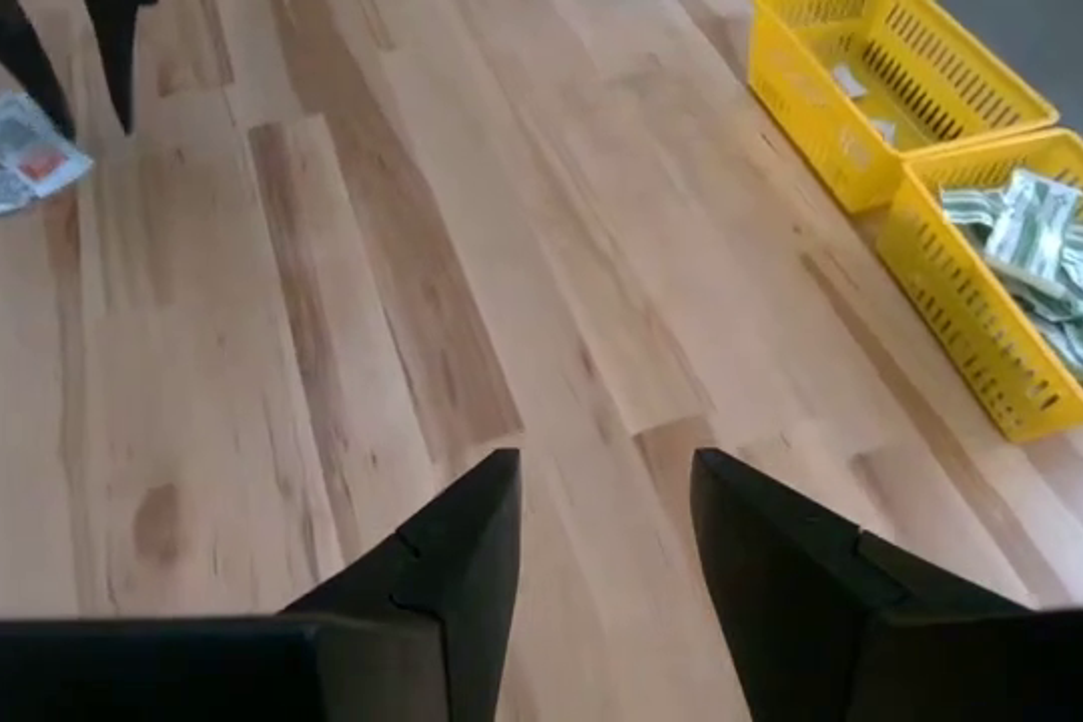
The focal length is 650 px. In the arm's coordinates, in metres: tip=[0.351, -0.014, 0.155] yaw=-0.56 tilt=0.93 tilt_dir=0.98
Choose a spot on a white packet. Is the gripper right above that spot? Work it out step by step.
White packet: pixel (9, 131)
Spot straight below the gripper: (571, 644)
Error right in the image ≈ -0.308 m
Error up in the image ≈ 0.254 m
Image right, in the arm's axes = (cos(yaw), sin(yaw)) = (cos(-0.56), sin(-0.56)) = (0.847, -0.531)
Image up, in the arm's axes = (-sin(yaw), cos(yaw)) = (0.531, 0.847)
Move = error right × image right + error up × image up = -0.308 × (0.847, -0.531) + 0.254 × (0.531, 0.847) = (-0.126, 0.379) m
Target = tip + move = (0.351, -0.014) + (-0.126, 0.379) = (0.225, 0.365) m
Length of the move = √((-0.126)² + 0.379²) = 0.399 m
Lined up (within 0.02 m)? 0.399 ≥ 0.02, so no
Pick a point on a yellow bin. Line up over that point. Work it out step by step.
Yellow bin: pixel (953, 99)
Spot straight below the gripper: (571, 644)
Error right in the image ≈ 0.236 m
Error up in the image ≈ 0.306 m
Image right, in the arm's axes = (cos(yaw), sin(yaw)) = (cos(-0.56), sin(-0.56)) = (0.847, -0.531)
Image up, in the arm's axes = (-sin(yaw), cos(yaw)) = (0.531, 0.847)
Move = error right × image right + error up × image up = 0.236 × (0.847, -0.531) + 0.306 × (0.531, 0.847) = (0.362, 0.134) m
Target = tip + move = (0.351, -0.014) + (0.362, 0.134) = (0.713, 0.120) m
Length of the move = √(0.362² + 0.134²) = 0.386 m
Lined up to begin with (within 0.02 m)? 0.386 ≥ 0.02, so no
